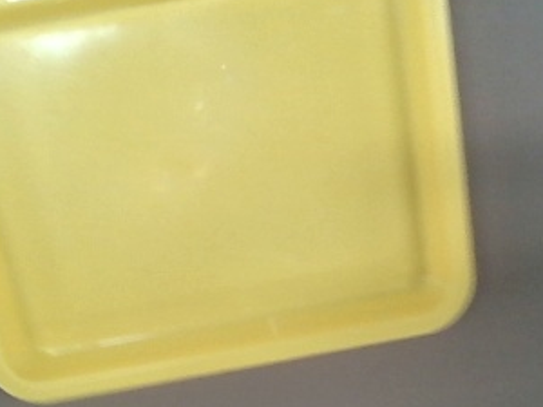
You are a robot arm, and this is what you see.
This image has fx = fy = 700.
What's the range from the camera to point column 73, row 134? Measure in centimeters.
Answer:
46.6 cm
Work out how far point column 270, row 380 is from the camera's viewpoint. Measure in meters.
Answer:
0.502 m
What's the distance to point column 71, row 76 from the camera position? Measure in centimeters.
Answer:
45.9 cm
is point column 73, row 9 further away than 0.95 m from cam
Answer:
Nope
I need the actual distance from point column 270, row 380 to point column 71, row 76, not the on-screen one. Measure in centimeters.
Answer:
24.9 cm
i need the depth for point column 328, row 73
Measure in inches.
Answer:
18.3 in
